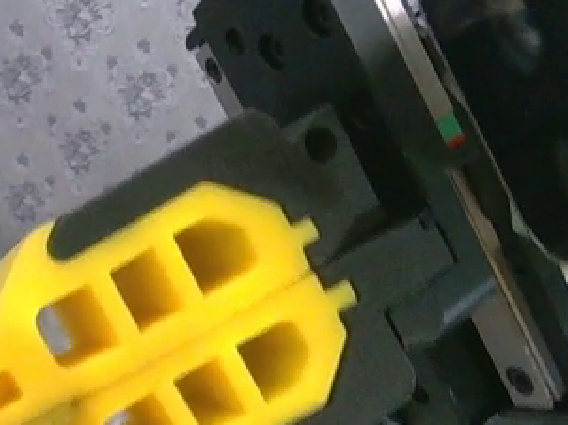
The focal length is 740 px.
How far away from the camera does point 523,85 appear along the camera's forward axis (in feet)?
0.302

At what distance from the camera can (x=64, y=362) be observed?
10.8 centimetres

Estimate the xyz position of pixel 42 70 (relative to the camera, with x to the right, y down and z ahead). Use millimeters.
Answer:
(-224, -130, 689)

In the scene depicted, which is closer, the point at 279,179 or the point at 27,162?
the point at 279,179

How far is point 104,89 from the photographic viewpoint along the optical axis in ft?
2.286

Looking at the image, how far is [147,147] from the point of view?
72.3 cm

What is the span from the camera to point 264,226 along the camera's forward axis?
11.1 cm

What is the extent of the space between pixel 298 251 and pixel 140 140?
628mm

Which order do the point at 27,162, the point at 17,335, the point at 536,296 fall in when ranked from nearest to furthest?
the point at 17,335 → the point at 536,296 → the point at 27,162

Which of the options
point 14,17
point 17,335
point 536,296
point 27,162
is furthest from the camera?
point 27,162

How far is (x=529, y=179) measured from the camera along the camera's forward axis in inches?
4.07

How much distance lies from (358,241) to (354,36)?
0.102ft

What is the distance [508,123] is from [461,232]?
25 millimetres

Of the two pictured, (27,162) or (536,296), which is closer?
(536,296)

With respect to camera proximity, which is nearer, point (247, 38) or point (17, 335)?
point (17, 335)

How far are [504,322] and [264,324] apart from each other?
0.048 m

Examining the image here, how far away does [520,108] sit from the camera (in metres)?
0.096

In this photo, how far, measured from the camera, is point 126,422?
0.118 meters

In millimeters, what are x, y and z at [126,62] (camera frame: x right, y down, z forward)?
(-144, -135, 685)

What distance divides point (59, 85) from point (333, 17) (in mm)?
624

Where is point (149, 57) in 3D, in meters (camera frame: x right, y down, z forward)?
(-0.123, -0.139, 0.682)

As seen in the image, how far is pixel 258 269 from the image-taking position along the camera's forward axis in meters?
0.111

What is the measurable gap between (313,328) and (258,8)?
0.056m
